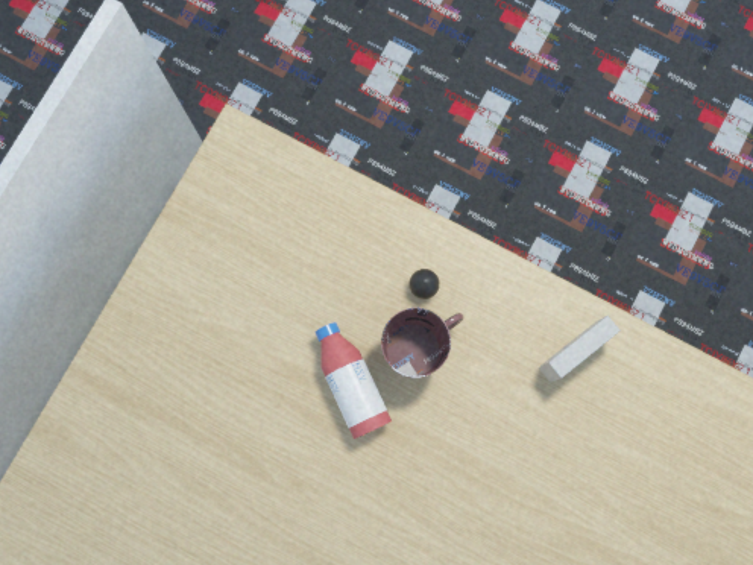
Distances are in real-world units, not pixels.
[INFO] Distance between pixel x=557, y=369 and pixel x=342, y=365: 0.263 metres
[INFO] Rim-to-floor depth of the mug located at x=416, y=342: 0.086 metres
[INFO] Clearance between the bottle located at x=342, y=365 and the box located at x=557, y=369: 0.202 metres
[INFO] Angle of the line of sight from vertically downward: 11°
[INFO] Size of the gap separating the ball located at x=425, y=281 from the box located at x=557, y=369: 0.162 metres
